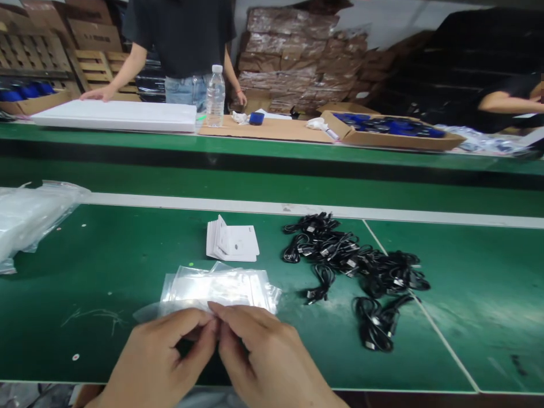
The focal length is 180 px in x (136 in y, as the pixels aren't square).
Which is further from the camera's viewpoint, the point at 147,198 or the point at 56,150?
the point at 56,150

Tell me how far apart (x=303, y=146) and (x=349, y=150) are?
0.18 meters

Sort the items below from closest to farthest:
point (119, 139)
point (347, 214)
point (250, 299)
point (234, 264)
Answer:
1. point (250, 299)
2. point (234, 264)
3. point (347, 214)
4. point (119, 139)

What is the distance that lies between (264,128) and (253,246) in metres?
0.69

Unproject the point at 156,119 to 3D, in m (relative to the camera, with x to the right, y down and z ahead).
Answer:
(-0.394, -0.392, 0.545)

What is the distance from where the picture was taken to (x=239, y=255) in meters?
0.30

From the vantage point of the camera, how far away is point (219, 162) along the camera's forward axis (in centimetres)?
59.3

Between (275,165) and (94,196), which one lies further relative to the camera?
(275,165)

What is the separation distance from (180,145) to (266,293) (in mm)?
607

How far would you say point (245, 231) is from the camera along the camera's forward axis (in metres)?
0.34

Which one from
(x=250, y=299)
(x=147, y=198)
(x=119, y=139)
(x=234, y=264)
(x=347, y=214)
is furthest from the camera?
(x=119, y=139)

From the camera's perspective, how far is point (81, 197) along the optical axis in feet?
0.92

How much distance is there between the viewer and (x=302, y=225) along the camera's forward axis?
385 millimetres

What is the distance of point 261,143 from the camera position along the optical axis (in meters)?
0.67

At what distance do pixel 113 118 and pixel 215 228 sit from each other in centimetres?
66.5

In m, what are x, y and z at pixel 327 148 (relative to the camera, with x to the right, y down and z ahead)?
(0.194, -0.274, 0.742)

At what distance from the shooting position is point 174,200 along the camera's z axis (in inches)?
13.67

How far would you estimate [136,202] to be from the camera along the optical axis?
1.050ft

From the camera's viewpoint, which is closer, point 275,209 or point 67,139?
point 275,209

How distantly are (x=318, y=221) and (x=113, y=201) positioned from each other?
1.386 ft

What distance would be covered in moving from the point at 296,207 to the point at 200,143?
1.460ft

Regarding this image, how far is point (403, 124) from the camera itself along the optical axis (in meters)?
0.95

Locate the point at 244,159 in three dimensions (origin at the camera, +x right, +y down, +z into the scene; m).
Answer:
(-0.095, -0.201, 0.611)
